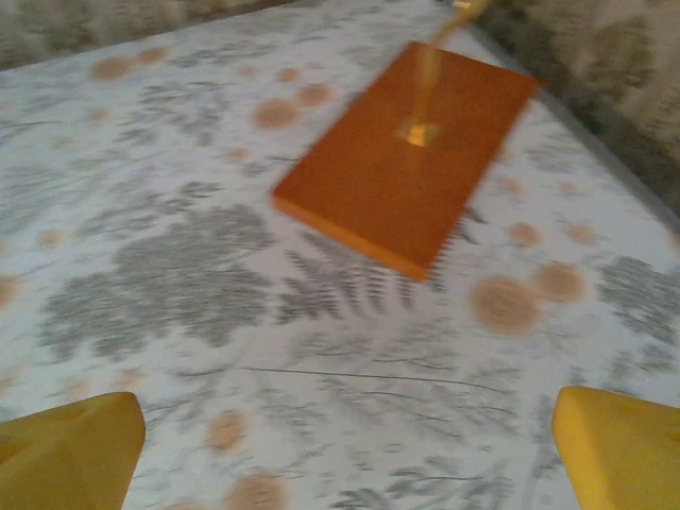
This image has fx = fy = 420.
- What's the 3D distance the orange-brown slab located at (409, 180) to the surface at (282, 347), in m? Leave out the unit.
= 0.141
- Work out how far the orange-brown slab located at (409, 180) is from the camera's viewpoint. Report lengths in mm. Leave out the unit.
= 287
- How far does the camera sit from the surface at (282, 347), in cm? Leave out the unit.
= 24.3
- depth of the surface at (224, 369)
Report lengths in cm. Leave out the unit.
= 23.8
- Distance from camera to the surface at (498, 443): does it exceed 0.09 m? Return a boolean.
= True
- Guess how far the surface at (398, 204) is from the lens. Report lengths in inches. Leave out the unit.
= 10.8
